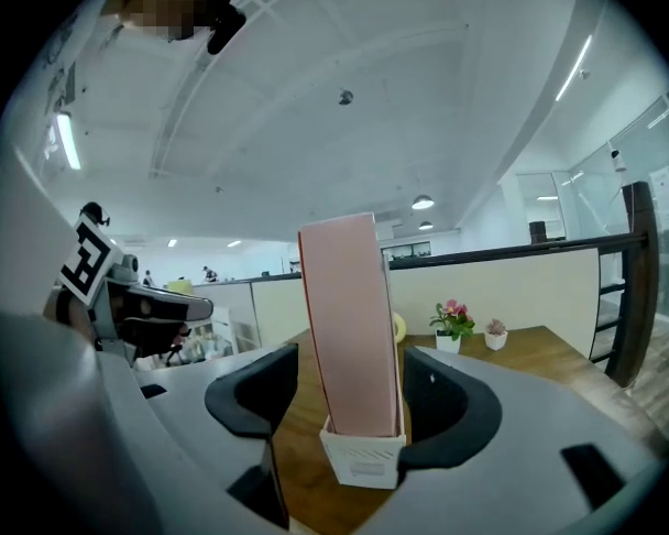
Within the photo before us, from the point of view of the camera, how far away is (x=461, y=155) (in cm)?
256.0

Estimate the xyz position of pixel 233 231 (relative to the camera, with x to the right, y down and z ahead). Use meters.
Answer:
(-2.702, -0.943, 4.065)

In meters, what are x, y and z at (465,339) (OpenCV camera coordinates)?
(0.431, 0.243, 0.430)

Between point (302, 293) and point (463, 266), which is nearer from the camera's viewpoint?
point (463, 266)

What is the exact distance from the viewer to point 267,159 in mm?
3016

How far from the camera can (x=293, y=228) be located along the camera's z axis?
17.627 feet

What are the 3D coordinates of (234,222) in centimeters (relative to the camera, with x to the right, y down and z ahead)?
(-264.1, -116.1, 399.3)

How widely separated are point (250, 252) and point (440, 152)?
709.5cm

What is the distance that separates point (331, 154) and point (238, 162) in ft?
6.543

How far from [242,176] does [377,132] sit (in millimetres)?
3109

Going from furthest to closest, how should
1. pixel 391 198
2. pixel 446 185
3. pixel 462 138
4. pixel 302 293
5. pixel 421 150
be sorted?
pixel 391 198 > pixel 446 185 > pixel 421 150 > pixel 462 138 > pixel 302 293

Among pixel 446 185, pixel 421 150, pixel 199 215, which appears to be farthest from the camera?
pixel 446 185

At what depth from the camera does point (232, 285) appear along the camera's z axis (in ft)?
4.047

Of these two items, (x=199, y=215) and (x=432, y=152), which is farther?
(x=199, y=215)

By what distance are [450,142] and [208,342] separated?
4.888 meters

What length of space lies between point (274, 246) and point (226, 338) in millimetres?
5625

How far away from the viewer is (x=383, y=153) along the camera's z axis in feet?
10.243

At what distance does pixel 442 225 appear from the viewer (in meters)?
5.112

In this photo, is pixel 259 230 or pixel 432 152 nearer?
pixel 432 152

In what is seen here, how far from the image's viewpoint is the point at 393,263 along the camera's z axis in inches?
24.16

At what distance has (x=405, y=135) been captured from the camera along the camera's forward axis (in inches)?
101.13

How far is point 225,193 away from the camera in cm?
350.2

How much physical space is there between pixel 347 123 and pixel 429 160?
7.342ft
